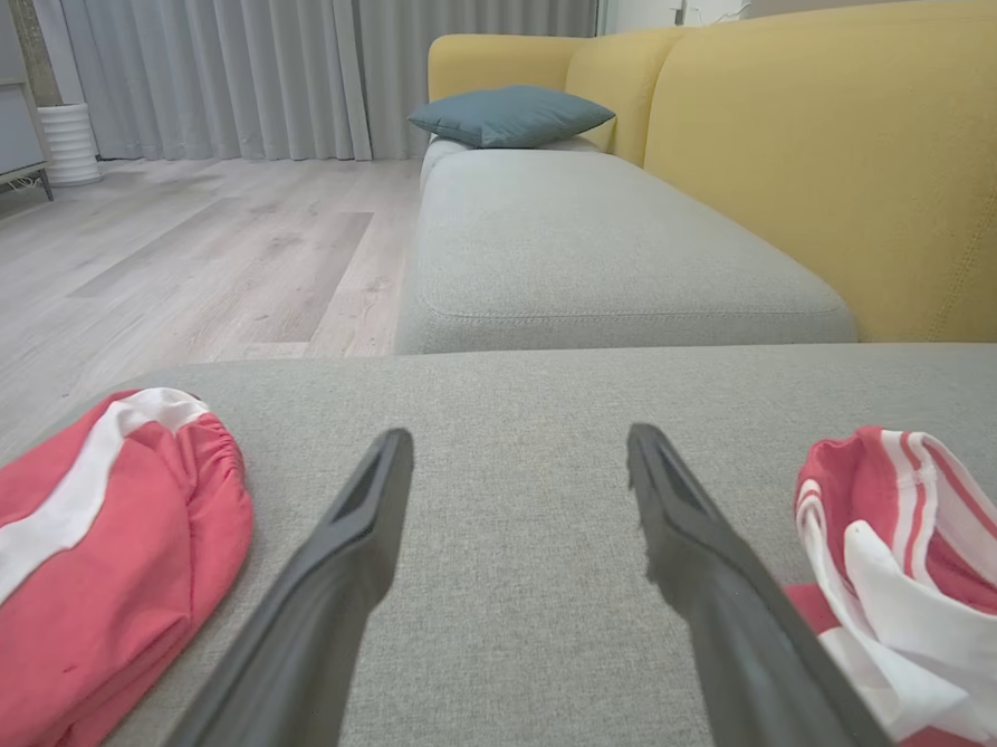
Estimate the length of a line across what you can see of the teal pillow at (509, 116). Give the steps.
True span ~ 65.0 cm
Opposite edges: (410, 116), (613, 116)
Apparent span = 613 - 410 = 203 px
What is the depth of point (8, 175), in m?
2.118
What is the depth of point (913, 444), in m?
0.193
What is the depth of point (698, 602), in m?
0.076
